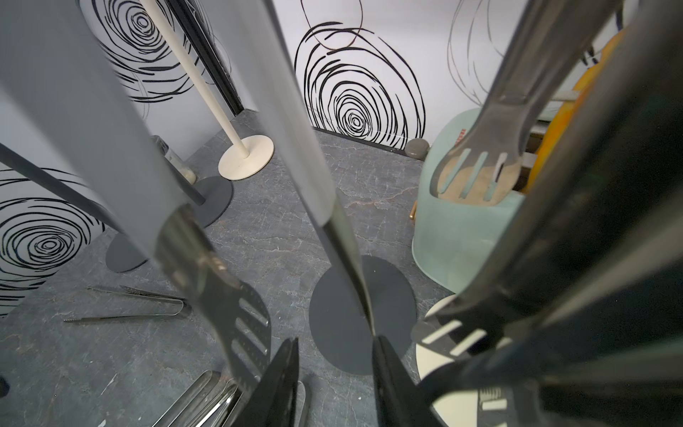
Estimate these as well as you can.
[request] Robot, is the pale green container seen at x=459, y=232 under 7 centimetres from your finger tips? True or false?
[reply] false
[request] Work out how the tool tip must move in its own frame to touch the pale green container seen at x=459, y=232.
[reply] 10.8 centimetres to the right; 2.1 centimetres down; 12.0 centimetres forward
